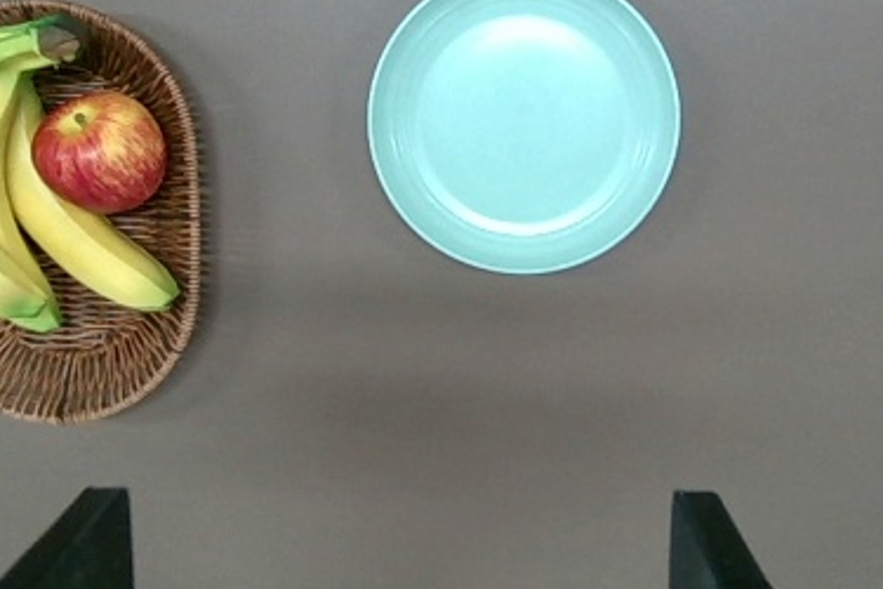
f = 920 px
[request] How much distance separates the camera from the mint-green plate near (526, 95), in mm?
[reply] 598 mm
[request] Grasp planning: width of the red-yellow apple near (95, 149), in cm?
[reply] 7.2 cm
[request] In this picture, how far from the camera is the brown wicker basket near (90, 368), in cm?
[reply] 62.6 cm
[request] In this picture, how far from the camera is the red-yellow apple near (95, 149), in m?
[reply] 0.550 m
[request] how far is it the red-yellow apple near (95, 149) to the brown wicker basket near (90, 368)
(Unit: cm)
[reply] 17.1 cm
